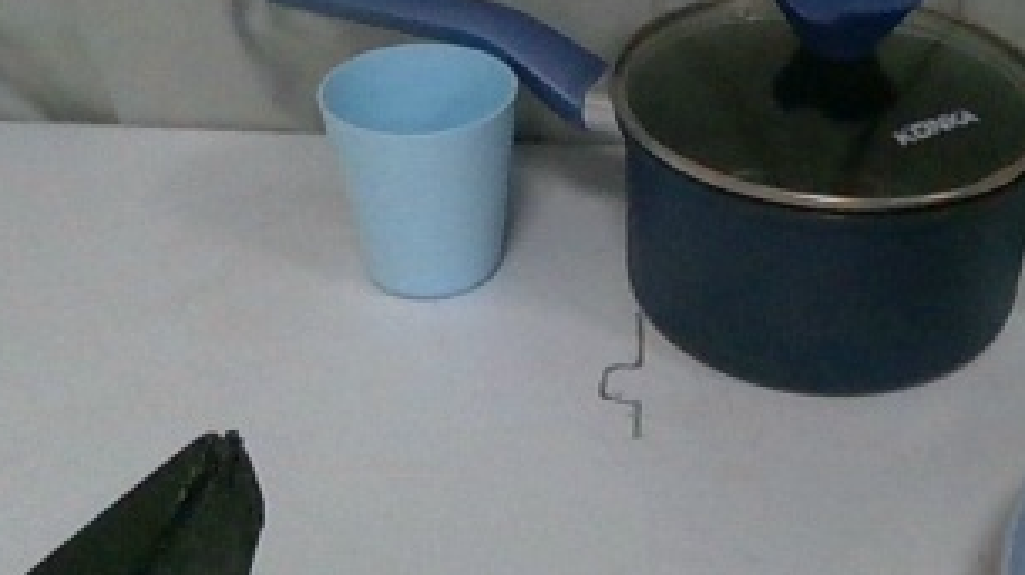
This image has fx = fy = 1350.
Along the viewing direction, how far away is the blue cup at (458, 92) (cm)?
Depth: 55.3 cm.
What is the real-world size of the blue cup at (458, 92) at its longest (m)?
0.103 m.
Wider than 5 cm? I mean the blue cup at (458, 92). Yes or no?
Yes.
